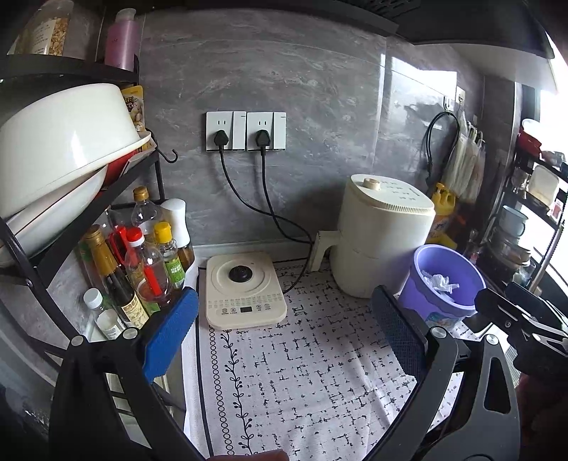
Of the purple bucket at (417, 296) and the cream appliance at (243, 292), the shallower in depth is the purple bucket.
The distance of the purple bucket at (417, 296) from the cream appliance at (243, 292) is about 36.2 cm.
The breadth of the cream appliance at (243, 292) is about 17.0 cm.
